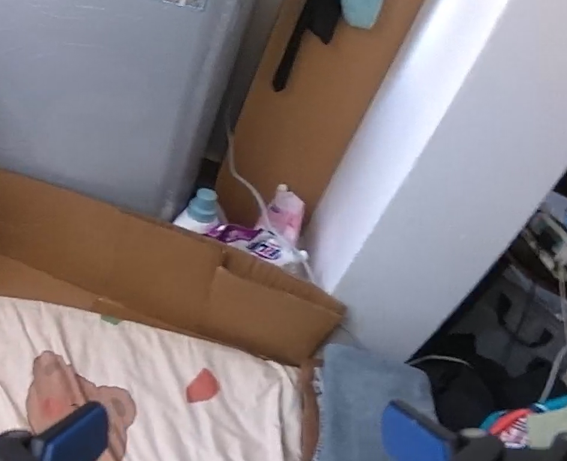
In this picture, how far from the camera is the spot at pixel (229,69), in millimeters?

~860mm

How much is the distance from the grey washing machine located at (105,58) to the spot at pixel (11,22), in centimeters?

~19.5cm

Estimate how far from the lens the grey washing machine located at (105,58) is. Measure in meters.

~0.655m

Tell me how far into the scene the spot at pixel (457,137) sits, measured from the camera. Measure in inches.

~24.7in

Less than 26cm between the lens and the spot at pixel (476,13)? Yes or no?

no

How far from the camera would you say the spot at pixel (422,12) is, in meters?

~0.789m

